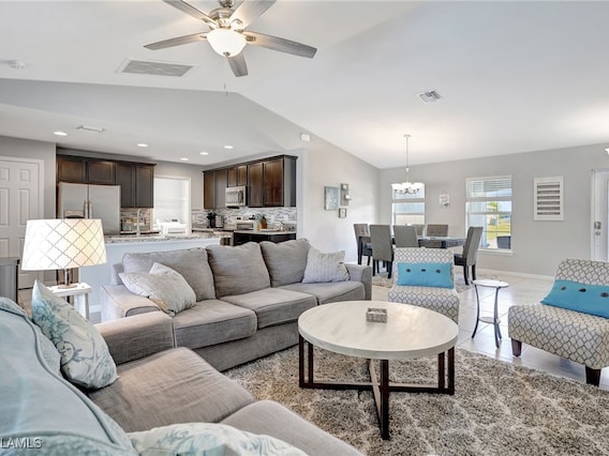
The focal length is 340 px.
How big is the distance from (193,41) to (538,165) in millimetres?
6278

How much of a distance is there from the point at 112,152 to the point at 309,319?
5.95 meters

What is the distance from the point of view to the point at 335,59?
13.6 feet

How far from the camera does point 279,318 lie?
2788 millimetres

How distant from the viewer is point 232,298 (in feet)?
9.90

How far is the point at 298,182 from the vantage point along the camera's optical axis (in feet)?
21.8

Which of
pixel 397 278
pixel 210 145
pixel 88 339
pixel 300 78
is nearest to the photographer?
pixel 88 339

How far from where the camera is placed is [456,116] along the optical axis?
5.28 metres

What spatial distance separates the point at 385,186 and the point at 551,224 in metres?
3.54

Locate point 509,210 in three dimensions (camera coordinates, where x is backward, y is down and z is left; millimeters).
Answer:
(-6614, -346, -4022)

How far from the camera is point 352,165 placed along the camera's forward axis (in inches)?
305

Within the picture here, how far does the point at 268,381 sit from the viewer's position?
2.38 meters

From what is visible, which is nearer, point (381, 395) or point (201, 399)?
point (201, 399)

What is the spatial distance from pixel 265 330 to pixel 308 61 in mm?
3259

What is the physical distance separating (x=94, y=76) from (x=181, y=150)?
8.17 ft

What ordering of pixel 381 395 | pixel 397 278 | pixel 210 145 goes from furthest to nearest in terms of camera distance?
pixel 210 145 > pixel 397 278 > pixel 381 395

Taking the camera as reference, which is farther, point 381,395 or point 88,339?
point 381,395

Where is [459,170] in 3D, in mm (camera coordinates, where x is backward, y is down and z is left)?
(-7222, -1222, -3305)

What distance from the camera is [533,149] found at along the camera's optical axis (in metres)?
6.15

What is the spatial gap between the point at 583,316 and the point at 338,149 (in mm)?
5577

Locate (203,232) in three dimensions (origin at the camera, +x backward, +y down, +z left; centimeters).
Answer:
(-797, 11, 234)

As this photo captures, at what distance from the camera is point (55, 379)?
0.68 meters

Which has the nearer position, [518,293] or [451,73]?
[451,73]
